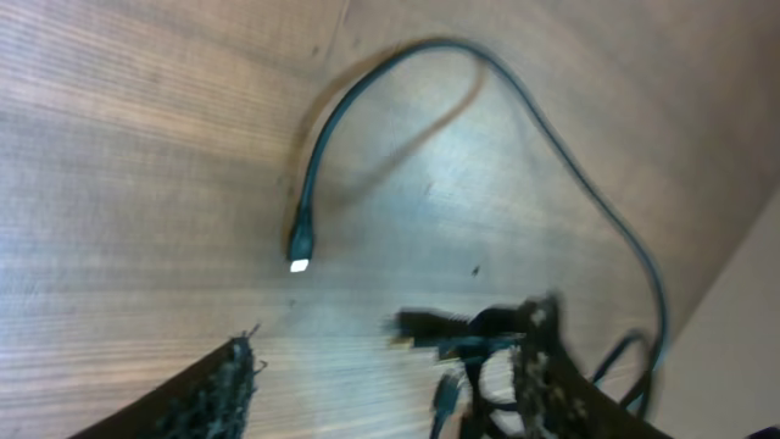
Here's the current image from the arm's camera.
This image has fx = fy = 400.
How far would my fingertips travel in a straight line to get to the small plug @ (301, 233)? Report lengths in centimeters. roughly 16.4 cm
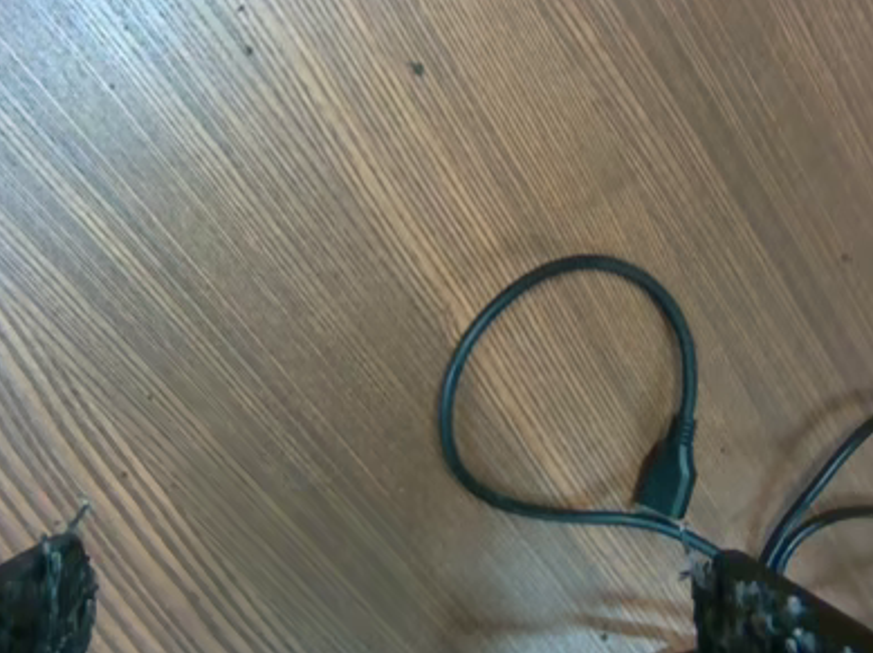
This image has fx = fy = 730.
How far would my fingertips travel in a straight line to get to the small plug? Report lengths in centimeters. roughly 25.6 cm
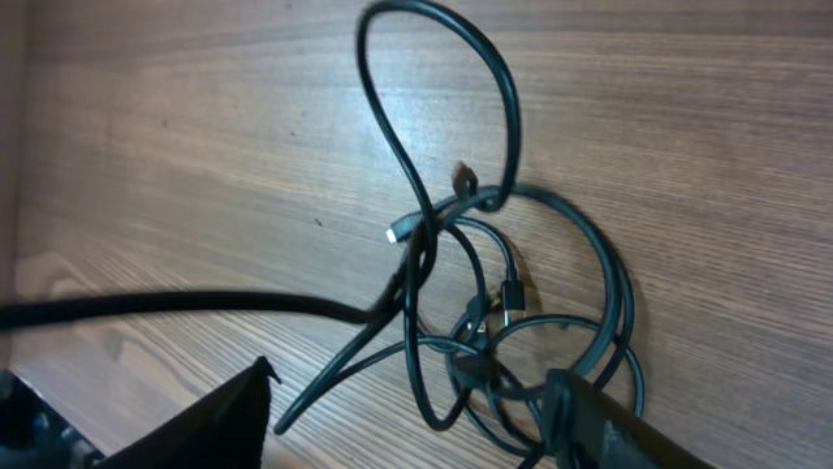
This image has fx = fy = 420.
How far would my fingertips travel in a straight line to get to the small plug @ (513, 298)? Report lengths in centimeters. roughly 20.3 cm
